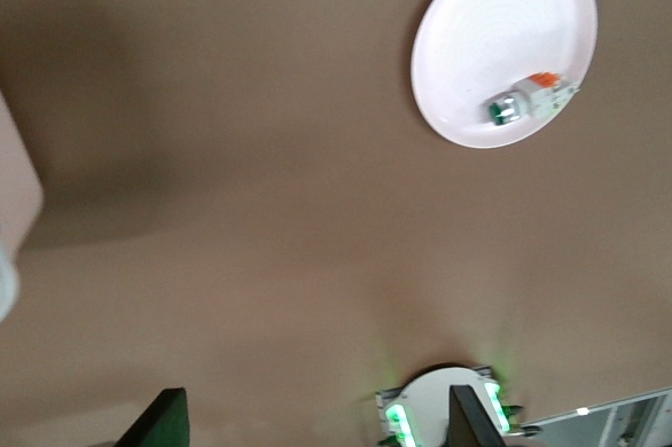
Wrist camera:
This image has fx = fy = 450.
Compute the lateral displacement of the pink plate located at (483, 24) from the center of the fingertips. right 5.6 inches
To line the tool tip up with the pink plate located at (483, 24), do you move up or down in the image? up
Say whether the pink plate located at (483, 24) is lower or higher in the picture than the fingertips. higher
